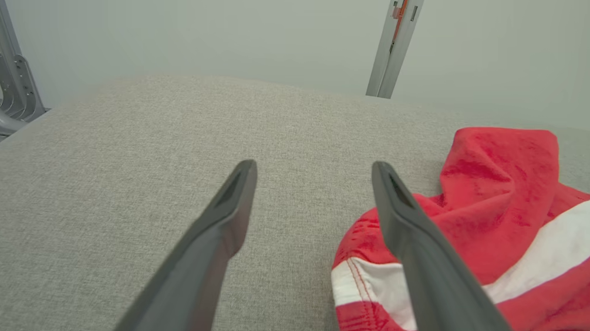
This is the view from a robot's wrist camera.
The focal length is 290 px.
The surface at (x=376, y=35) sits 71 cm from the camera.
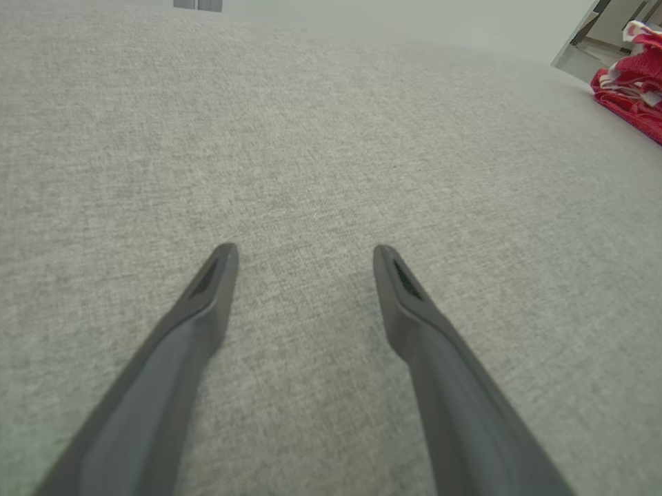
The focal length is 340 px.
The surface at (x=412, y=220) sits 13 cm from the camera.
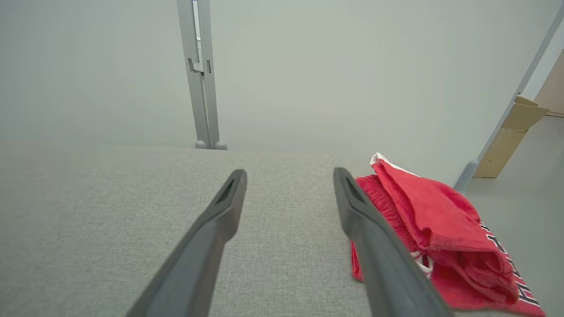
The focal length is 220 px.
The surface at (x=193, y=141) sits 76 cm from the camera.
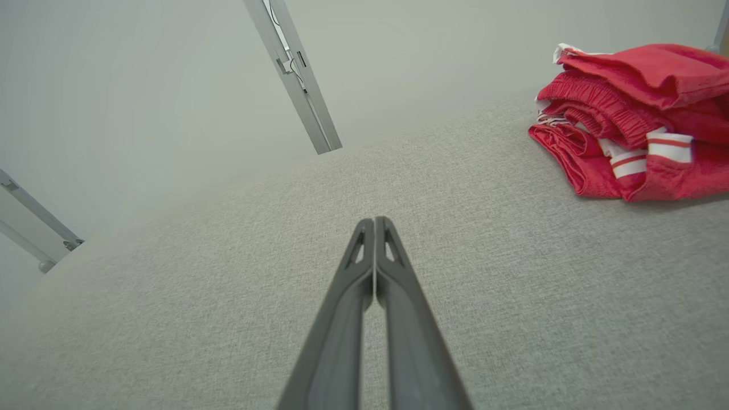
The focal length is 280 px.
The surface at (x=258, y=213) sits 36 cm from the camera.
